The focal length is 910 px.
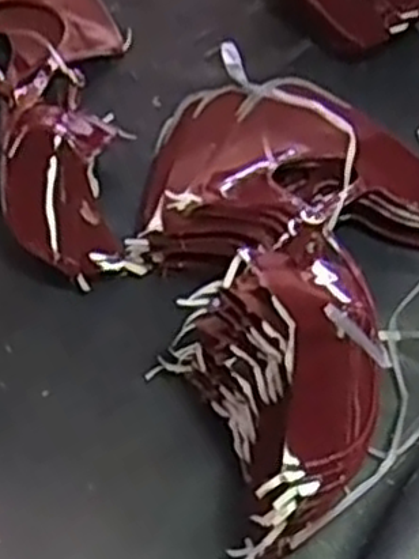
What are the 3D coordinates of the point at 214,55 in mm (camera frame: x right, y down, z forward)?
(5, -180, 768)

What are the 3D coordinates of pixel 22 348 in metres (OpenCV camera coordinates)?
(-0.127, 0.048, 0.628)

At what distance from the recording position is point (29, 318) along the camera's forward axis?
0.641 m

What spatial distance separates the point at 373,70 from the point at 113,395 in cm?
35.0

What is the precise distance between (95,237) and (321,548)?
0.272m

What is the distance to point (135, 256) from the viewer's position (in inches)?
25.62

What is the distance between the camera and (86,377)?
61.7 centimetres

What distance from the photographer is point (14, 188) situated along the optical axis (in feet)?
2.138

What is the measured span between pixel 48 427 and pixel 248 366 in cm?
15.3

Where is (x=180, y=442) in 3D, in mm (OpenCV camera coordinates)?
(-19, 105, 582)

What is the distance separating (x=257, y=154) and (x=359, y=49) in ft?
0.519

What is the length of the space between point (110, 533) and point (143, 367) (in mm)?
116

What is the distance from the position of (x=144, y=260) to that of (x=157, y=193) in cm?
4.8

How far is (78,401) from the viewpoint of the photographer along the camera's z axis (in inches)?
23.97

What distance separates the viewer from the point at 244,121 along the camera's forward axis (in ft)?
2.222

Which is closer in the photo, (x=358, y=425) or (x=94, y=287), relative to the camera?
(x=358, y=425)

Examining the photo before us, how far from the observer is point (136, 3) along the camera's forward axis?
80.5 cm

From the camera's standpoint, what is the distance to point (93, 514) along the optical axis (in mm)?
565

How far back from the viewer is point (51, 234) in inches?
25.25
